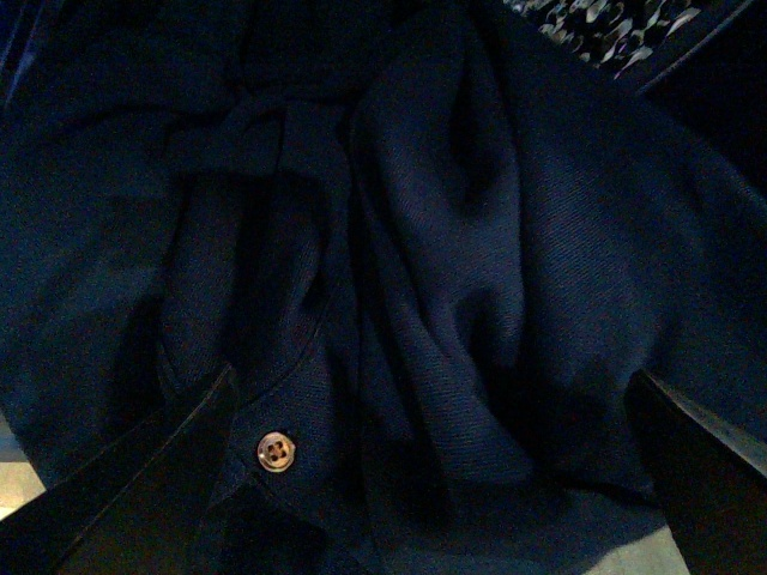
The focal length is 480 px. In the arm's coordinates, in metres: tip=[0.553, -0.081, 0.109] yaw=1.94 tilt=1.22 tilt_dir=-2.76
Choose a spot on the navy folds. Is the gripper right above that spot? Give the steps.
Navy folds: pixel (479, 265)
Spot straight below the gripper: (429, 394)
Offset right in the picture ≈ 0.012 m
Offset up in the picture ≈ 0.025 m
Picture right, in the arm's axes = (cos(yaw), sin(yaw)) = (cos(1.94), sin(1.94)) = (-0.361, 0.933)
Picture up, in the arm's axes = (-sin(yaw), cos(yaw)) = (-0.933, -0.361)
Move = offset right * picture right + offset up * picture up = 0.012 * (-0.361, 0.933) + 0.025 * (-0.933, -0.361) = (-0.028, 0.002) m
Goal = tip + move = (0.553, -0.081) + (-0.028, 0.002) = (0.525, -0.079) m
Length of the move = sqrt((-0.028)^2 + 0.002^2) = 0.028 m
Lined up (within 0.02 m)? 0.028 >= 0.02, so no
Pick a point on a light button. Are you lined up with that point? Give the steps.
Light button: pixel (277, 451)
Spot straight below the gripper: (429, 394)
Offset right in the picture ≈ -0.035 m
Offset up in the picture ≈ -0.007 m
Picture right, in the arm's axes = (cos(yaw), sin(yaw)) = (cos(1.94), sin(1.94)) = (-0.361, 0.933)
Picture up, in the arm's axes = (-sin(yaw), cos(yaw)) = (-0.933, -0.361)
Move = offset right * picture right + offset up * picture up = -0.035 * (-0.361, 0.933) + (-0.007) * (-0.933, -0.361) = (0.019, -0.030) m
Goal = tip + move = (0.553, -0.081) + (0.019, -0.030) = (0.572, -0.111) m
Length of the move = sqrt(0.019^2 + (-0.030)^2) = 0.036 m
Lined up (within 0.02 m)? 0.036 >= 0.02, so no
